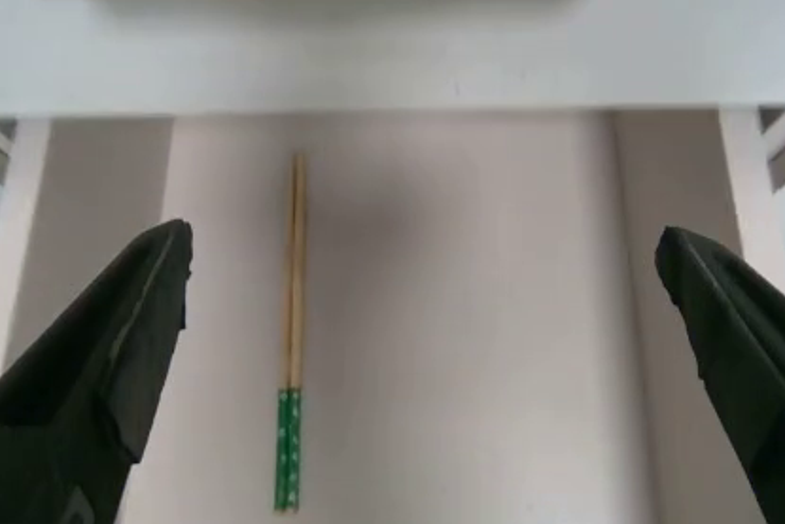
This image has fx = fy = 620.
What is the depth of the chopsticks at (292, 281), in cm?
41.4
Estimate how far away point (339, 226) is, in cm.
42.7
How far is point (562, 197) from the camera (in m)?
0.422
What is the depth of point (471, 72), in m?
0.243
